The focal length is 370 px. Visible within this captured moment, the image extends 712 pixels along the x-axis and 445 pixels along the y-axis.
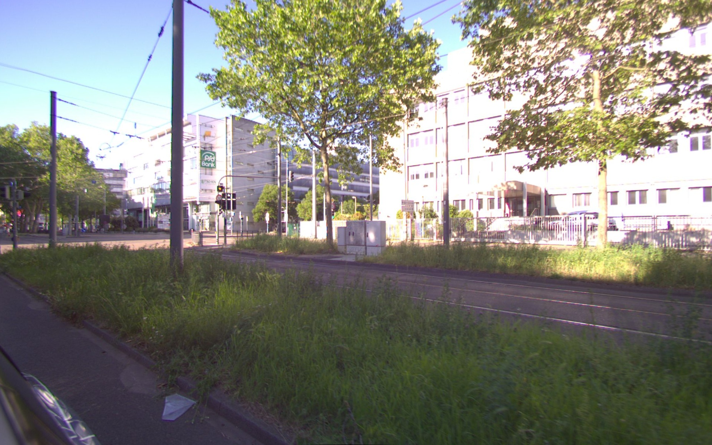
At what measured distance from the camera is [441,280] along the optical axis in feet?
33.1

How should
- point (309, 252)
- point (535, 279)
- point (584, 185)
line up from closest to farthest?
point (535, 279), point (309, 252), point (584, 185)

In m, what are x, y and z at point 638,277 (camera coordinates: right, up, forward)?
(6.68, -1.27, 8.59)

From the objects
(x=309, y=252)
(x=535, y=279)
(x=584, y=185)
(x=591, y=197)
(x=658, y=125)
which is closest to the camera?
(x=535, y=279)

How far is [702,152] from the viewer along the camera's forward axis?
33.4 metres

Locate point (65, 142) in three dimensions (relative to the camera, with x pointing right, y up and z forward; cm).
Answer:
(-5802, 1548, 7530)

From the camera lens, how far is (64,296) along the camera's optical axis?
6976 millimetres

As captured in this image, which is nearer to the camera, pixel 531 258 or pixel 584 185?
pixel 531 258

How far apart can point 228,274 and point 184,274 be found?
81 cm

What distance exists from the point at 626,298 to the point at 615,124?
20.8 ft

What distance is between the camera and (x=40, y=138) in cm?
7959

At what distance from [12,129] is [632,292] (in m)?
105

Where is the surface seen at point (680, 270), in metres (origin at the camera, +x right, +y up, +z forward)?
(7.52, -1.09, 8.42)

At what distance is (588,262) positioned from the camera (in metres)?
9.65

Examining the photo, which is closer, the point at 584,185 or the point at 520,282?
the point at 520,282

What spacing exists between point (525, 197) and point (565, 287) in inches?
1521

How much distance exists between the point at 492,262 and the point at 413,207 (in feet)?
76.2

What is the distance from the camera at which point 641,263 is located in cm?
897

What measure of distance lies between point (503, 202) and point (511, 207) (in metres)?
1.28

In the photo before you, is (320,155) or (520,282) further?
(320,155)

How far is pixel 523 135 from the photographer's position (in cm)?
1302

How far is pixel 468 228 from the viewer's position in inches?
1173

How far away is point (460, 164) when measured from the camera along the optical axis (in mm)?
49187
